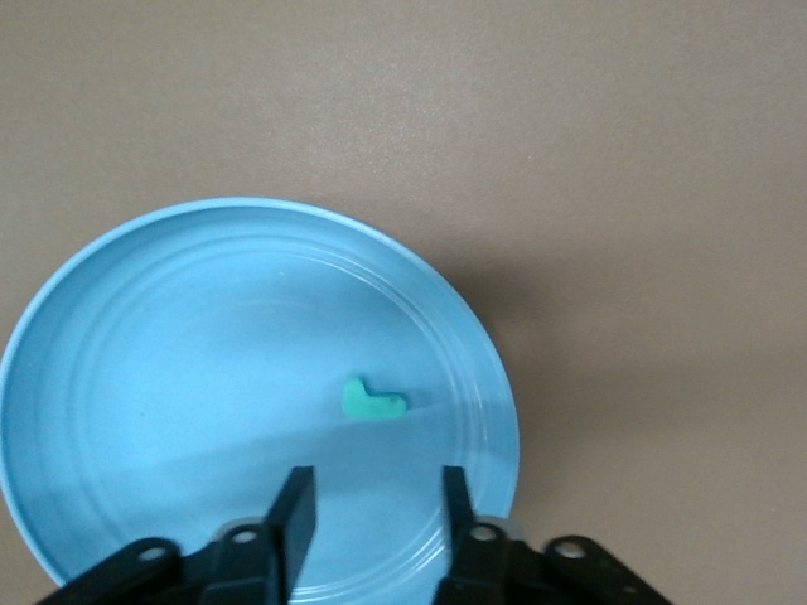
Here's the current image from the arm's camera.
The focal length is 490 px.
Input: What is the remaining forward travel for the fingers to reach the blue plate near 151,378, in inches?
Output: 1.5
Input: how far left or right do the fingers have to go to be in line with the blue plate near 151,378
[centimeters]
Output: left 9.5
